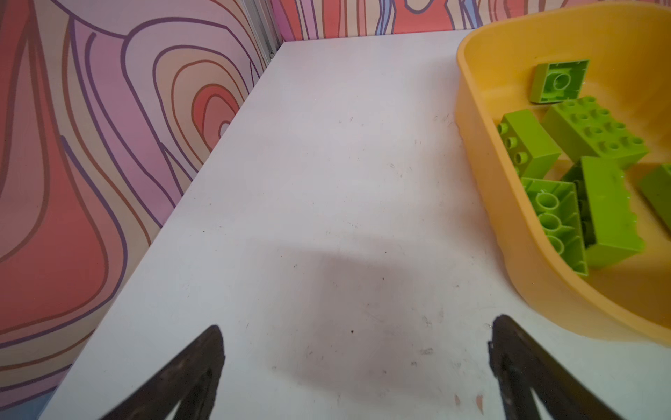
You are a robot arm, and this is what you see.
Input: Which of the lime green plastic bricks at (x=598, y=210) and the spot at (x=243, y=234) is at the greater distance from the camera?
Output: the spot at (x=243, y=234)
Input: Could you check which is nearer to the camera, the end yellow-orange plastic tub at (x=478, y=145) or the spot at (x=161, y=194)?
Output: the end yellow-orange plastic tub at (x=478, y=145)
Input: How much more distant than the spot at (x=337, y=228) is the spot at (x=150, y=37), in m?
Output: ~0.065 meters
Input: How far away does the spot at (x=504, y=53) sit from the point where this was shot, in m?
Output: ~0.227 meters
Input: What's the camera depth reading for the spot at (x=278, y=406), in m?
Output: ~0.155 meters
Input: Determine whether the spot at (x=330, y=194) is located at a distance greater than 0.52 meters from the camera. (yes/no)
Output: no
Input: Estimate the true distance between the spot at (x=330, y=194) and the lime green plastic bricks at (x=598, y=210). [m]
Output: ~0.191 meters
